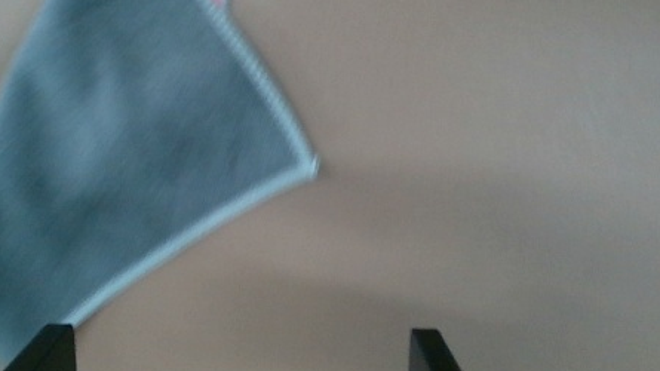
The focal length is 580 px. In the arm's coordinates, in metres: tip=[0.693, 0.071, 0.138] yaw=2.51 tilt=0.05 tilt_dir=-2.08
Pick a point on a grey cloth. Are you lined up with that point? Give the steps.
Grey cloth: pixel (138, 126)
Spot straight below the gripper: (264, 227)
Error right in the picture ≈ -0.063 m
Error up in the picture ≈ 0.054 m
Picture right, in the arm's axes = (cos(yaw), sin(yaw)) = (cos(2.51), sin(2.51)) = (-0.807, 0.590)
Picture up, in the arm's axes = (-sin(yaw), cos(yaw)) = (-0.590, -0.807)
Move = error right · picture right + error up · picture up = -0.063 · (-0.807, 0.590) + 0.054 · (-0.590, -0.807) = (0.019, -0.081) m
New position = tip + move = (0.693, 0.071) + (0.019, -0.081) = (0.712, -0.010) m
Distance to move = √(0.019² + (-0.081)²) = 0.083 m
Lined up (within 0.02 m)? 0.083 ≥ 0.02, so no
